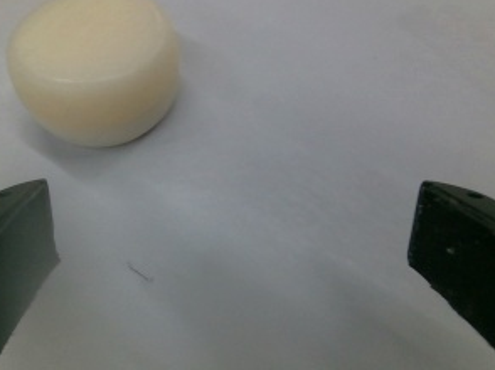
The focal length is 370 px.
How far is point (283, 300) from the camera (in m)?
0.122
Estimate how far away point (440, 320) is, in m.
0.117
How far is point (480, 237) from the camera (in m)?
0.072
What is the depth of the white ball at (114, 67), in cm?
13.9
